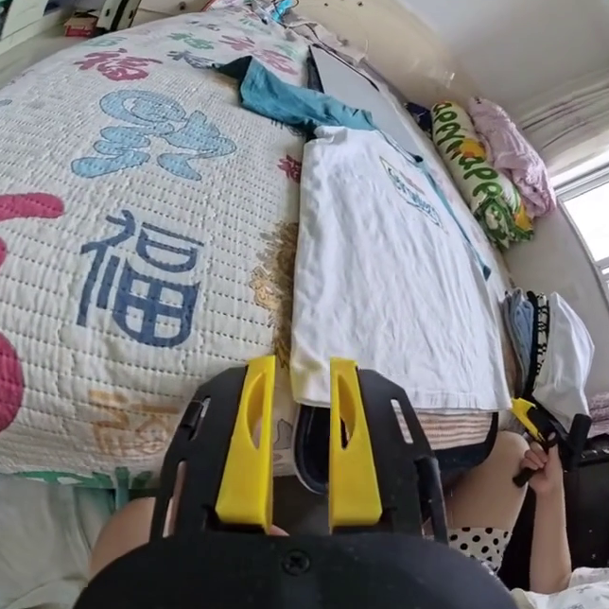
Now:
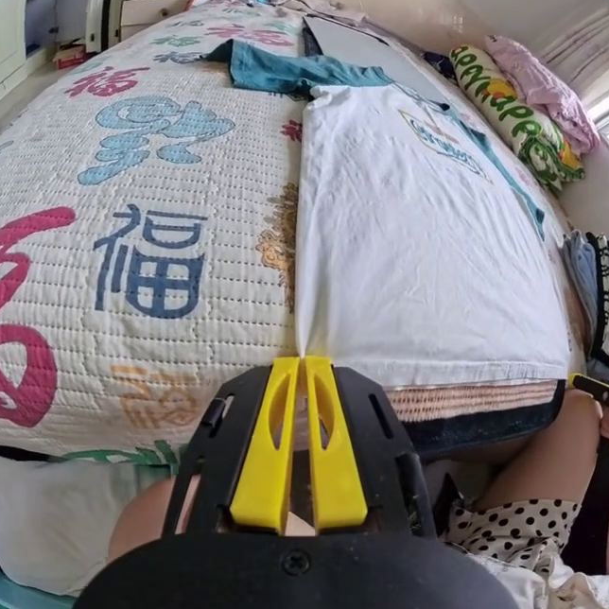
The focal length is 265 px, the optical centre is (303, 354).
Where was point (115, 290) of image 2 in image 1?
[101, 306]
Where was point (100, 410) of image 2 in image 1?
[68, 436]
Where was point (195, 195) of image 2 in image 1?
[192, 216]
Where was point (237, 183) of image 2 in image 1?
[234, 212]
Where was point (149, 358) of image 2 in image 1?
[132, 387]
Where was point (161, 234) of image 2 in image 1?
[155, 251]
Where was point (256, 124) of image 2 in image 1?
[256, 152]
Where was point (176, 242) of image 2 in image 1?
[171, 264]
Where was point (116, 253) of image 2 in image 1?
[106, 264]
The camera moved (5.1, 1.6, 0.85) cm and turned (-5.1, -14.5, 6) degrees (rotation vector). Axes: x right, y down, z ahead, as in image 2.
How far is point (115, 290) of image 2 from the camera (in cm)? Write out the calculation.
In image 1: (101, 306)
Lens distortion: too large to triangulate
Depth ≈ 20.1 cm
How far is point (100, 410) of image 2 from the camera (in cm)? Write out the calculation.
In image 1: (68, 436)
Lens distortion: too large to triangulate
Depth ≈ 20.9 cm
